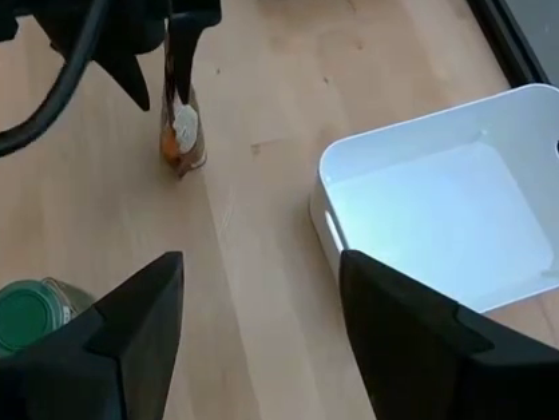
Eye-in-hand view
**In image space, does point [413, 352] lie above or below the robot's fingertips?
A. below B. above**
A

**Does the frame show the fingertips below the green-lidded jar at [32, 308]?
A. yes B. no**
B

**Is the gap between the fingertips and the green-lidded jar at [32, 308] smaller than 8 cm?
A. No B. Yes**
A

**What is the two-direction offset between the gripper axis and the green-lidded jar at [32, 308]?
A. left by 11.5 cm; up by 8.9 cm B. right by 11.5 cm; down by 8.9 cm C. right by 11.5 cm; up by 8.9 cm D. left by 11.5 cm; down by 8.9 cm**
D

